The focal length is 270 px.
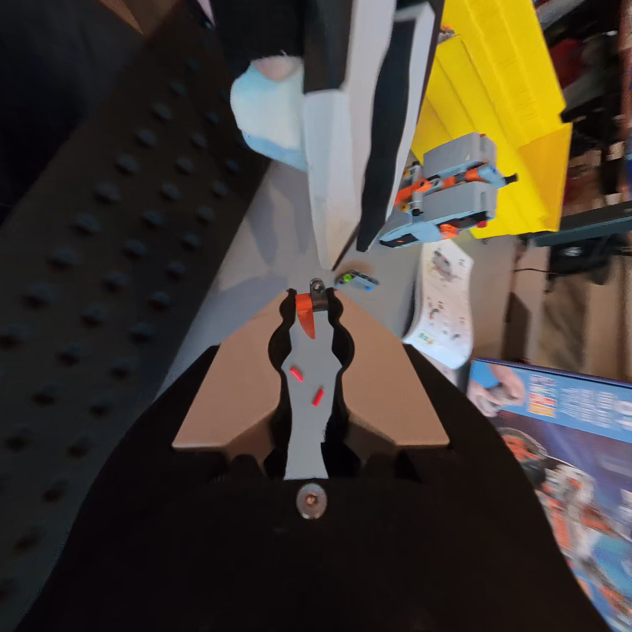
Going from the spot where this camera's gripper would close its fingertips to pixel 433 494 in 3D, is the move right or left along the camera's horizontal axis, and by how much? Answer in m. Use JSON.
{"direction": "right", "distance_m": 0.024}

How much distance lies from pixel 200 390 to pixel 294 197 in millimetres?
212

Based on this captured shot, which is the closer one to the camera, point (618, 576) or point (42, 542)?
point (42, 542)

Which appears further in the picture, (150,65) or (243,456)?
(150,65)

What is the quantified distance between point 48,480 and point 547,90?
2.230 ft

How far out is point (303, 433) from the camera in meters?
0.243

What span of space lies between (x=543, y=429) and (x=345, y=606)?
0.402 metres

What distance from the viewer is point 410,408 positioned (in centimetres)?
7.2

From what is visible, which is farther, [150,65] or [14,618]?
[150,65]

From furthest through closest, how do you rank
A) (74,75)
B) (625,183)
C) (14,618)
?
(625,183) → (74,75) → (14,618)

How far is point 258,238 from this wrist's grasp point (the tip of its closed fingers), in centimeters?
9.9

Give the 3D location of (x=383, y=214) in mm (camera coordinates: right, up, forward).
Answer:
(36, 53, 139)

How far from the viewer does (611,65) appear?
2.017m

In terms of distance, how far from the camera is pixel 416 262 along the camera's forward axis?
1.148 feet

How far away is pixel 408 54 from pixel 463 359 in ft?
1.187

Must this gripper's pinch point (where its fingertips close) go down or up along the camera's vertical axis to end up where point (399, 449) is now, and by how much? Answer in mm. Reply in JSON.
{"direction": "down", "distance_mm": 45}

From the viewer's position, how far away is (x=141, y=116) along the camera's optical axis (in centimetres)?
16.0

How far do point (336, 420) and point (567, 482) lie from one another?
276 mm

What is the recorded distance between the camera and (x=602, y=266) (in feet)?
6.640

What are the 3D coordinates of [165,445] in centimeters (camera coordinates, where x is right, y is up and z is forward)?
(-3.6, -3.1, 6.4)

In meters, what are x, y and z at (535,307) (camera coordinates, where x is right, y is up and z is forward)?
(0.494, 0.019, 0.598)

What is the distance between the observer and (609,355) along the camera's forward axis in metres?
4.455

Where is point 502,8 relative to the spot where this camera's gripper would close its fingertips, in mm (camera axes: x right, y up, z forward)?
(238, 375, 182)

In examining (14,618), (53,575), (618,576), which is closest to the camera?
(53,575)

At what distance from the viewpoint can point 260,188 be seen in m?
0.225

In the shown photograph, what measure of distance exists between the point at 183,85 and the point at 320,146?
0.508ft

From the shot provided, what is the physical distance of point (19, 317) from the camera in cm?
12.9
